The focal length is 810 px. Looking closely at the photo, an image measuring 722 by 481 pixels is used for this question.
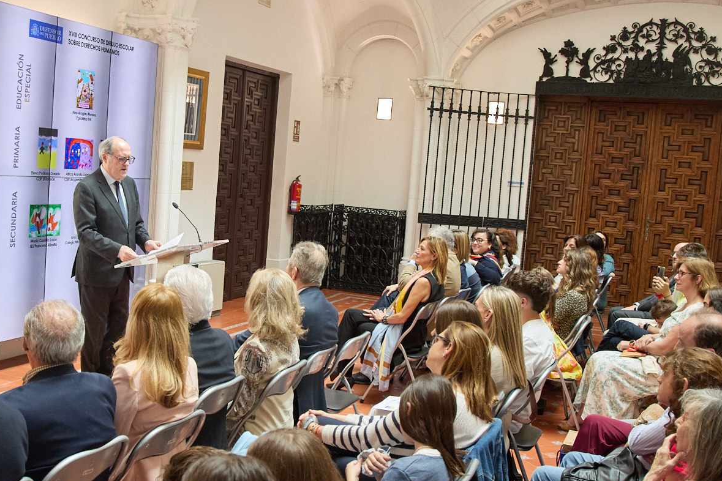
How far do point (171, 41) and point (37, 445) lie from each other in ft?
16.1

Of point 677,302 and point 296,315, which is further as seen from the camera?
point 677,302

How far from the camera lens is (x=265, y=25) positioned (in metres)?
9.16

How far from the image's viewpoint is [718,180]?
31.9 feet

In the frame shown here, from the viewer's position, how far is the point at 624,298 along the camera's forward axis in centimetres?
1003

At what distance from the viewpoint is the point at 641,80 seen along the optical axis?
31.9ft

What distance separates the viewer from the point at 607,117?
1002 centimetres

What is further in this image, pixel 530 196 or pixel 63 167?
pixel 530 196

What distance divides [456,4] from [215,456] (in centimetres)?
877

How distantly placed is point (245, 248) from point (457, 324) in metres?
6.85

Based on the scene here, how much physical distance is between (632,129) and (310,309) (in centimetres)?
705

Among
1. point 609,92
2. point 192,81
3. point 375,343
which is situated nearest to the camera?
point 375,343

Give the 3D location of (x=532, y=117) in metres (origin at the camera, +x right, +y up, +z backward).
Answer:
(2.05, 1.49, -10.11)

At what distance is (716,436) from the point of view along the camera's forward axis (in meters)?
2.40

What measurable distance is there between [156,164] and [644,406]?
13.8 feet

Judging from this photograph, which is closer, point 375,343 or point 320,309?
point 320,309

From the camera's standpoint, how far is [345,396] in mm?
4345

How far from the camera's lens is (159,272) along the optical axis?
6502 mm

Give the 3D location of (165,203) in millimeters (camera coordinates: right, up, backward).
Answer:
(-1646, 311, -6704)

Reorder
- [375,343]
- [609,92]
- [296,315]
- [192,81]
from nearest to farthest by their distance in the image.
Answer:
[296,315] → [375,343] → [192,81] → [609,92]

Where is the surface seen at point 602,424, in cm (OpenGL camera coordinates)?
(107, -82, -376)

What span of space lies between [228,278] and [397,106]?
3.46m

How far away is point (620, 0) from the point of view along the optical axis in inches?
382
